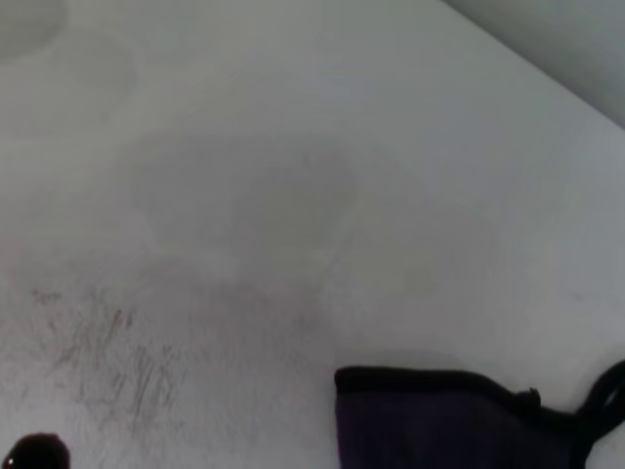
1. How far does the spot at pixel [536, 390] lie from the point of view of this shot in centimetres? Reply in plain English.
The spot at pixel [536, 390] has a depth from the camera of 24.8 centimeters.
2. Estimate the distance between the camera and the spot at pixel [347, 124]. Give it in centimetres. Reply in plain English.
The spot at pixel [347, 124] is at a depth of 30.8 centimeters.
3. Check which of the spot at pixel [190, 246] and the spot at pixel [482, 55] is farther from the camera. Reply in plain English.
Between the spot at pixel [190, 246] and the spot at pixel [482, 55], the greater distance from the camera belongs to the spot at pixel [482, 55].
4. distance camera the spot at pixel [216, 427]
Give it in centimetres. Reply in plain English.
The spot at pixel [216, 427] is at a depth of 22.4 centimeters.
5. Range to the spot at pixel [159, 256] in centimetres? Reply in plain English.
Measured from the camera, the spot at pixel [159, 256] is 25.8 centimeters away.
